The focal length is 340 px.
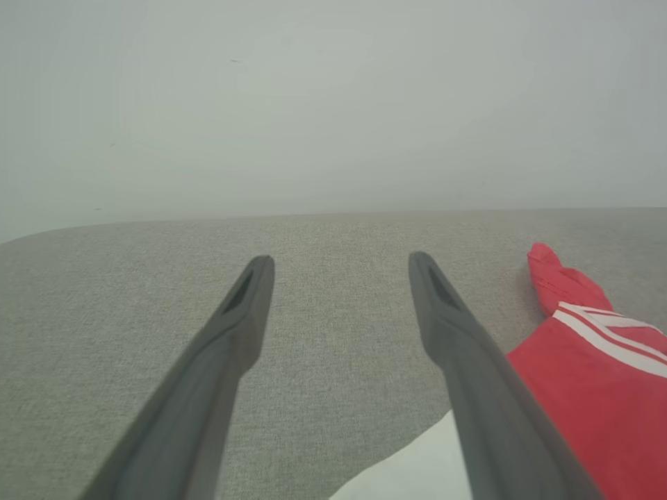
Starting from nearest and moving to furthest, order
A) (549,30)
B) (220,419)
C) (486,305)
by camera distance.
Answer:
(220,419) → (486,305) → (549,30)

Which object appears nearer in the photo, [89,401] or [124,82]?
[89,401]

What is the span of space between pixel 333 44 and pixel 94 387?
1.539ft

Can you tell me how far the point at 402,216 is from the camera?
1.366 ft

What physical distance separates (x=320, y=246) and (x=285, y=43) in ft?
1.001

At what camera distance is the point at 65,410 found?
0.214m

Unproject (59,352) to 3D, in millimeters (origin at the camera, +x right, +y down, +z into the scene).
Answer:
(-196, 73, 250)

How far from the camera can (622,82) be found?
19.53 inches

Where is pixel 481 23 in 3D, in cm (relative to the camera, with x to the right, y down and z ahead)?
(20.9, -32.1, 45.1)

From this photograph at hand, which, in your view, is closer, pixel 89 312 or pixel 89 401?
pixel 89 401

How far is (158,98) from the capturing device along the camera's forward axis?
0.495 meters

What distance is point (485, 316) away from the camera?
0.860ft

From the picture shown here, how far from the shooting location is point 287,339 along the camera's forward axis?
0.823 ft

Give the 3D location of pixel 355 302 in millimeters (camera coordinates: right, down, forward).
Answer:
(18, 43, 280)

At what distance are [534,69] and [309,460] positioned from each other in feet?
1.922

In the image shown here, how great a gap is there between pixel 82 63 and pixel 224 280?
16.13 inches

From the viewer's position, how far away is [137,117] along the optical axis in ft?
1.670

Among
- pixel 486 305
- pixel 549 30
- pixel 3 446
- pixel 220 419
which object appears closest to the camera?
pixel 220 419

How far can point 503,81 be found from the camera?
493 mm

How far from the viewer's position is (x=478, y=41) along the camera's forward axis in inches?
18.21

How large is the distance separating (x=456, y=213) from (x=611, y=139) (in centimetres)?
38.3

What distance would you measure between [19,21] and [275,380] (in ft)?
1.899

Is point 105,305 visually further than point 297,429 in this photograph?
Yes
